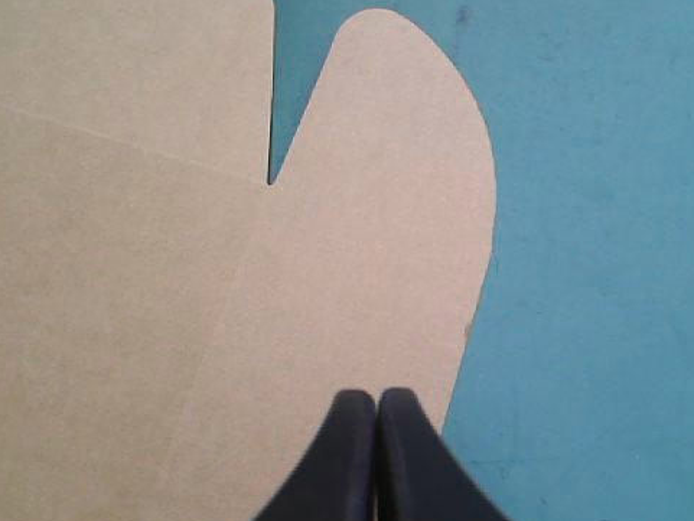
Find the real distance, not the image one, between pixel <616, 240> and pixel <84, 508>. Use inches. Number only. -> 9.4
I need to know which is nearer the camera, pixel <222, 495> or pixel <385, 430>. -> pixel <385, 430>
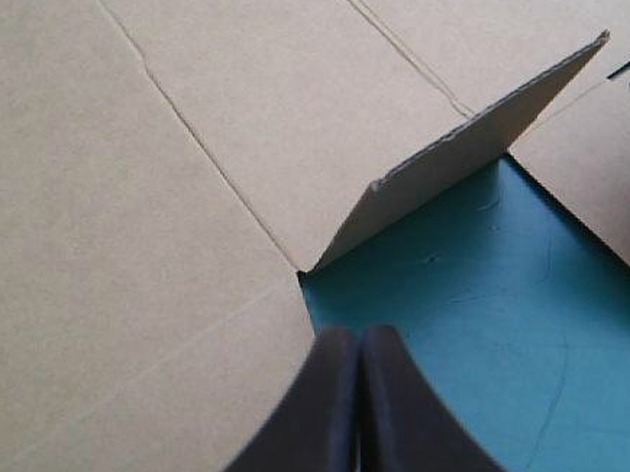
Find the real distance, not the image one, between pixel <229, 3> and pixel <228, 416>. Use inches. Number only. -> 7.2
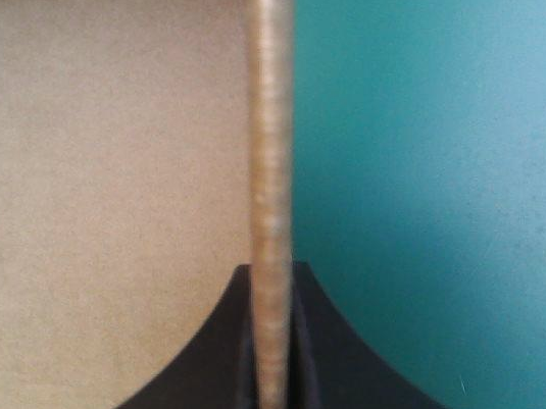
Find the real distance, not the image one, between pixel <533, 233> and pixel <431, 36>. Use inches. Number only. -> 5.5
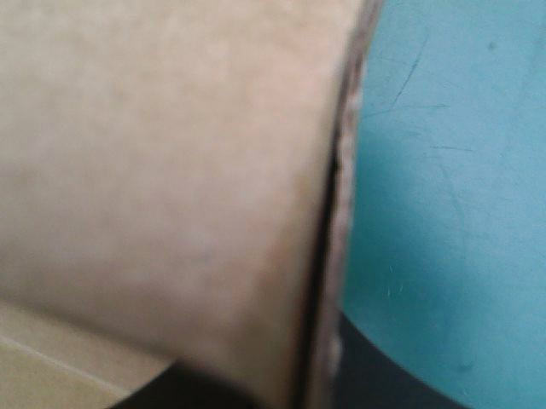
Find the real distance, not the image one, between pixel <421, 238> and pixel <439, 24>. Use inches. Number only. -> 4.3
